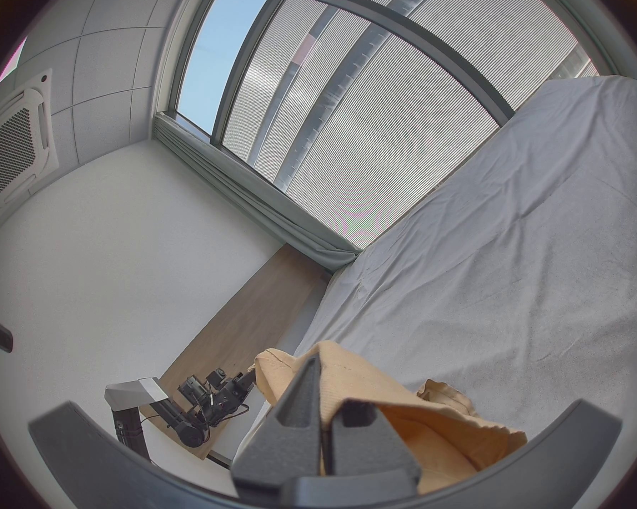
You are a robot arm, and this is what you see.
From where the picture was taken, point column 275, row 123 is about 46.2 inches away.
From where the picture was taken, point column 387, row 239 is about 41.2 inches away.
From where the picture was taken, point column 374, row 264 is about 37.3 inches away.
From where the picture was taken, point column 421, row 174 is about 39.3 inches away.
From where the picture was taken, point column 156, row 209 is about 44.7 inches away.
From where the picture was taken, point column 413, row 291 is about 19.8 inches away.
